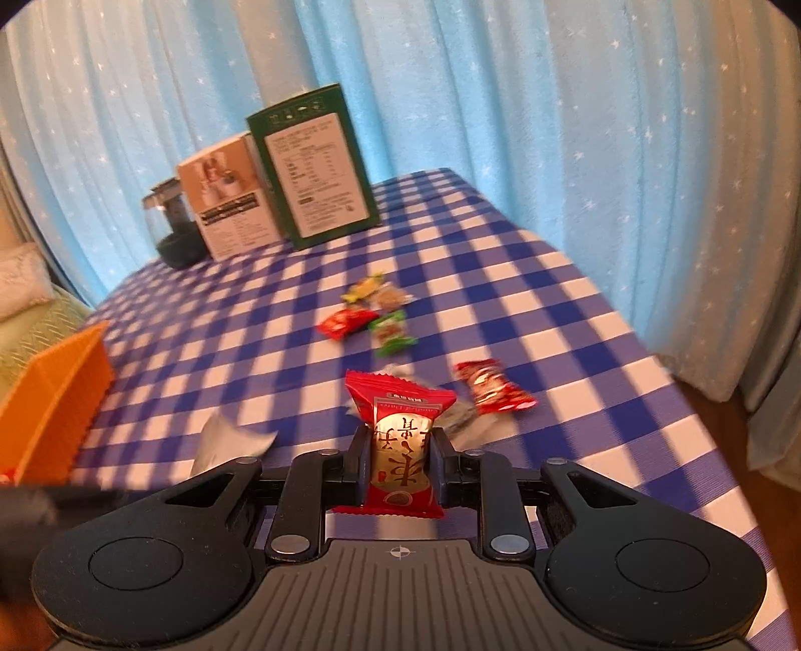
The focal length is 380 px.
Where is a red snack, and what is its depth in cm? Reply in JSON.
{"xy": [401, 410], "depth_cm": 13.7}
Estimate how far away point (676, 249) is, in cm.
73.8
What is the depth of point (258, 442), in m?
0.249
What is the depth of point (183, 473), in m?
0.241
